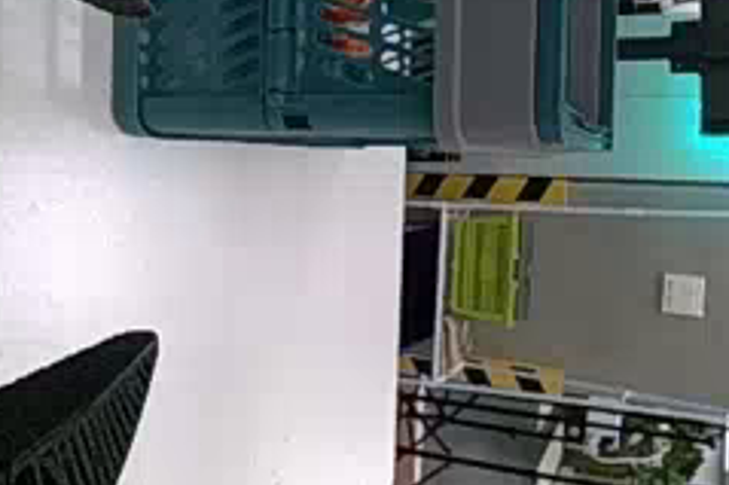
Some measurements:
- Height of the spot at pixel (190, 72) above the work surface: 4.6 centimeters
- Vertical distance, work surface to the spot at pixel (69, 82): 0.0 centimeters
